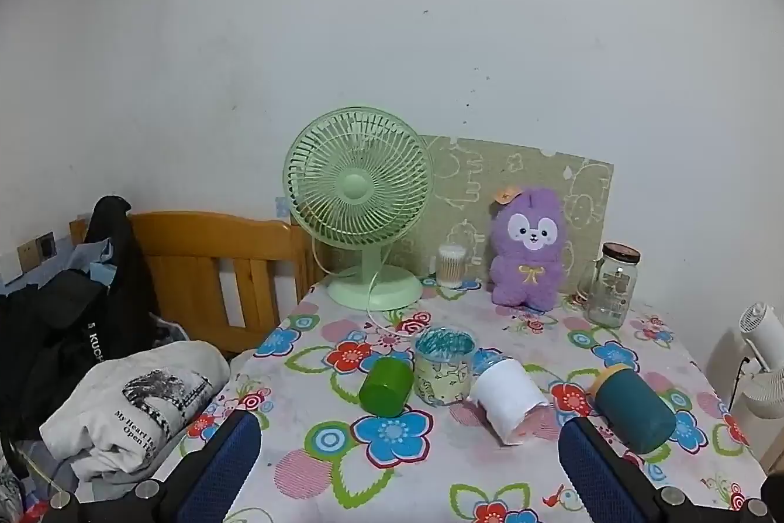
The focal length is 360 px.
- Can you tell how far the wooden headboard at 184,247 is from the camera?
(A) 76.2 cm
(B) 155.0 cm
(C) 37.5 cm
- A
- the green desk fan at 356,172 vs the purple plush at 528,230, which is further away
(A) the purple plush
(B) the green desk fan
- A
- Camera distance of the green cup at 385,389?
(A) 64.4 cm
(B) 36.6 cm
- B
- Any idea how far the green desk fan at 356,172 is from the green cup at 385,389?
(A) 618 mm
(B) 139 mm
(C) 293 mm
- C
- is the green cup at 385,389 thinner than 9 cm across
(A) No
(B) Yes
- B
